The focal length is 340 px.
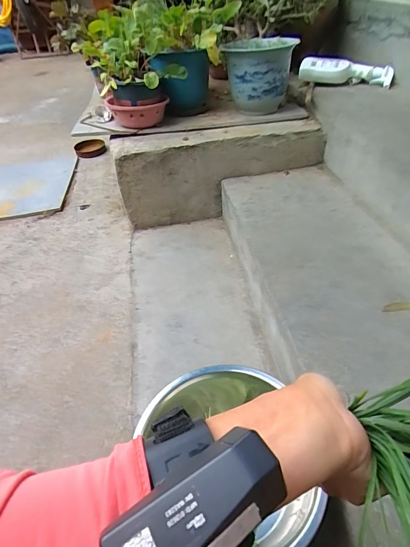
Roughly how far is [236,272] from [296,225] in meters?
0.20

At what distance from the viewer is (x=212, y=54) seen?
94.5cm

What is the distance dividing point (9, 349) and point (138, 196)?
0.53 metres

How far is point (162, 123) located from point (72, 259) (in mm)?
497

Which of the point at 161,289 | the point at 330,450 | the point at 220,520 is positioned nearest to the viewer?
the point at 220,520

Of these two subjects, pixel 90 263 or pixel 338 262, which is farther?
pixel 90 263

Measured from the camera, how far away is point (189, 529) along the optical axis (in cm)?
11.9

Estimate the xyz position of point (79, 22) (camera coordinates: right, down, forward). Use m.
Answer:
(-0.381, -0.759, 1.015)

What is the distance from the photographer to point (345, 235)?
761mm

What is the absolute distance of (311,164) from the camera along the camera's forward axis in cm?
101.2

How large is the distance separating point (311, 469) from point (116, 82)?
3.225 feet

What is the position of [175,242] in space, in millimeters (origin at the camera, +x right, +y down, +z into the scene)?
(-92, -95, 1032)

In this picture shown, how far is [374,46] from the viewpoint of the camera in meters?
1.19

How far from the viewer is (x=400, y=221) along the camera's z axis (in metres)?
0.73

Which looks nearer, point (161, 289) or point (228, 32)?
point (161, 289)

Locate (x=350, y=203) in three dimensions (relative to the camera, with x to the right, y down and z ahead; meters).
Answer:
(0.367, -0.177, 0.844)

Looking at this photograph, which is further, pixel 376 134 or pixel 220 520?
pixel 376 134

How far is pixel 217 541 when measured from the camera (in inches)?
4.61

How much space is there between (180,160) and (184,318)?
457mm

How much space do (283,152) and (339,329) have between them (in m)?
0.61

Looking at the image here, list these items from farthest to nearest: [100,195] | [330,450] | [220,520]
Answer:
[100,195] > [330,450] > [220,520]

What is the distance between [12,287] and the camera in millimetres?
949

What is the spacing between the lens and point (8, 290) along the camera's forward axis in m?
0.94
